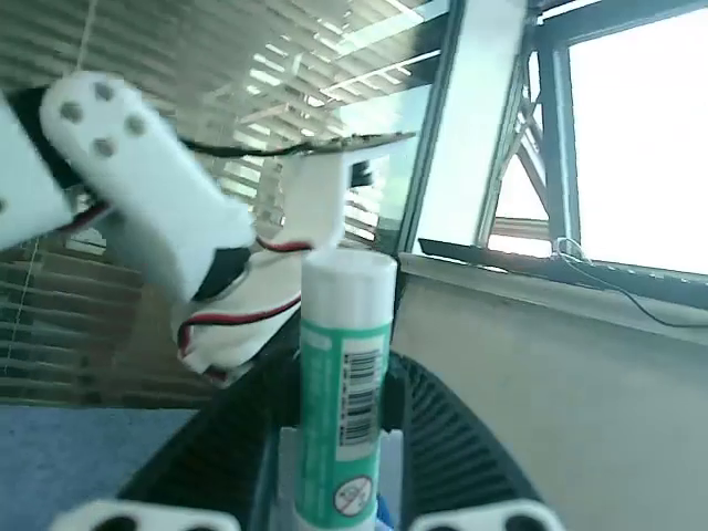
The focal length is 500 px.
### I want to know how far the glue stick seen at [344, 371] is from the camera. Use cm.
11.3 cm

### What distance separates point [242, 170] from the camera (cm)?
70.3 cm

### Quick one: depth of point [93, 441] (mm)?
544 mm

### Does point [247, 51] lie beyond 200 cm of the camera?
no

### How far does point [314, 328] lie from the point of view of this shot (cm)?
11.4 cm

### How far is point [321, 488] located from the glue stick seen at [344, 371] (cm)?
3.0 cm

